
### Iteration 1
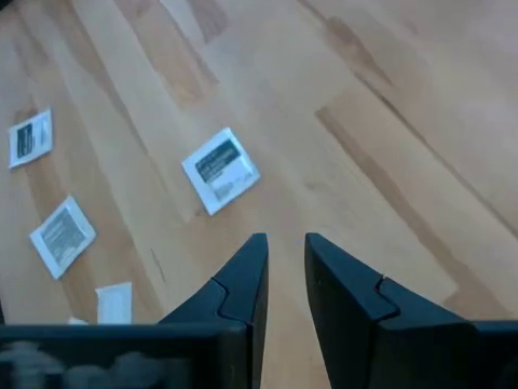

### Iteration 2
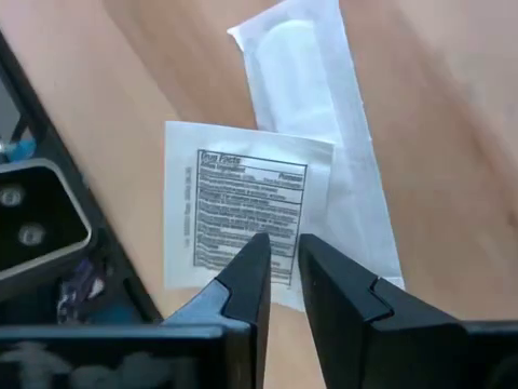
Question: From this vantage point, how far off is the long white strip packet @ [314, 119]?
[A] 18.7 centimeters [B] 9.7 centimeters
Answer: B

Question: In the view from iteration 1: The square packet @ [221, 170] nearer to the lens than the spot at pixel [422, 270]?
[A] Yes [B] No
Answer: B

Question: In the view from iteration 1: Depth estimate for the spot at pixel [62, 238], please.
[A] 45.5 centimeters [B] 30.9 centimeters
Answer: B

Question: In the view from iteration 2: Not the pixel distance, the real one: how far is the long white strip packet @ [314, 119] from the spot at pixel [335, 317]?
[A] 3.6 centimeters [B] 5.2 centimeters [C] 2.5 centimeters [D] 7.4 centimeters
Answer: B

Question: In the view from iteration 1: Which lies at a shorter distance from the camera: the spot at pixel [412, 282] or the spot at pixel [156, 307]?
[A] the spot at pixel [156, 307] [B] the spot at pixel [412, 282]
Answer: B

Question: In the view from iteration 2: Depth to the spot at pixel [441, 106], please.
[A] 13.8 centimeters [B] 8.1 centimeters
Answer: B

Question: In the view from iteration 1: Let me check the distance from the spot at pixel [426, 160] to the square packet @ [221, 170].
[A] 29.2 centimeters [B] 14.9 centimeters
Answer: B

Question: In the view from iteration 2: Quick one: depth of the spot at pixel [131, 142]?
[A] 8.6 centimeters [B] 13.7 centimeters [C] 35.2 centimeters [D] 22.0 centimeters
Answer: B

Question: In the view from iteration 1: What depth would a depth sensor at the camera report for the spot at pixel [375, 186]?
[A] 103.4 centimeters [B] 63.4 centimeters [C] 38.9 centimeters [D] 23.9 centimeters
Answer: D

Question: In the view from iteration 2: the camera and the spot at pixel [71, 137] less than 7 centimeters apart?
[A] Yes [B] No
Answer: B

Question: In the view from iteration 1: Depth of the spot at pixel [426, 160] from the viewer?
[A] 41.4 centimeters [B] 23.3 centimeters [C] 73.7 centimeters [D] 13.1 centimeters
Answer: B

